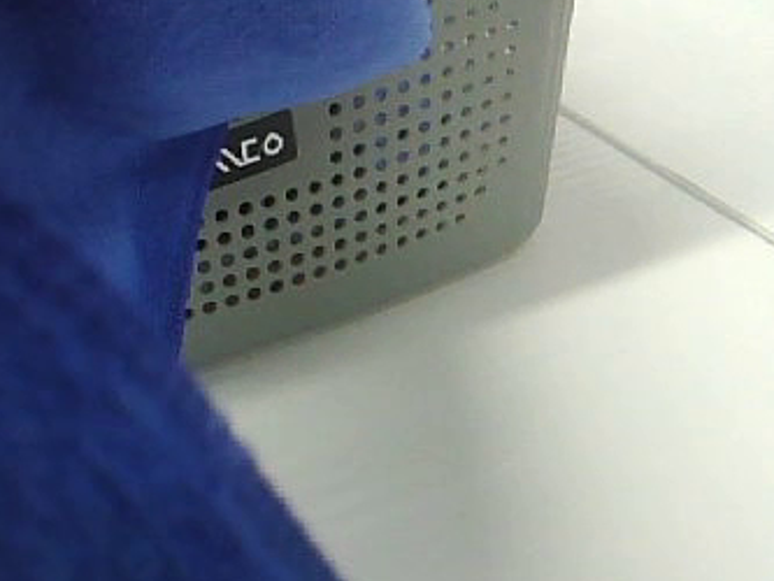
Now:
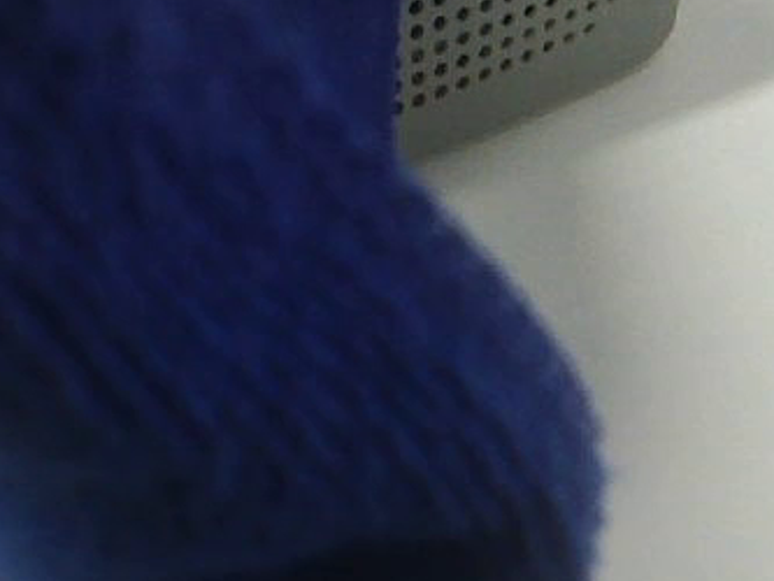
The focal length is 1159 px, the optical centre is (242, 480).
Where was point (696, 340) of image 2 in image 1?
[566, 519]
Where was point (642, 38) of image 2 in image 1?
[513, 228]
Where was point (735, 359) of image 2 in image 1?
[605, 539]
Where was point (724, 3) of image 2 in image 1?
[591, 199]
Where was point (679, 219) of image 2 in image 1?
[550, 400]
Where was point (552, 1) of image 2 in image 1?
[424, 191]
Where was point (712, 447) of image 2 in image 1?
out of view
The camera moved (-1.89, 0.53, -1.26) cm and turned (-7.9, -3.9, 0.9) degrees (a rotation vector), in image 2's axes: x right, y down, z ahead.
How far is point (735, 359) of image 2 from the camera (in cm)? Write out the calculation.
Same point in image 1: (605, 539)
Lens distortion: small
Without the rotation = (605, 539) rotated by (7.9, 3.9, -0.9) degrees = (695, 372)
Disparity in x = 695 - 735 = -40 px
Pixels from centre = 695 - 242 = 453 px
Depth = (focal length * move right - pixels from centre * move ahead) / disparity = (1159 * (-1.89) - 453 * (-1.26)) / (-40) = (-2190.51 - (-570.78)) / (-40) = -1619.73 / (-40) = 40.5 cm
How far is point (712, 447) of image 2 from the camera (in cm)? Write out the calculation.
Same point in image 1: out of view, so can't triangulate
Depth: about 39.3 cm
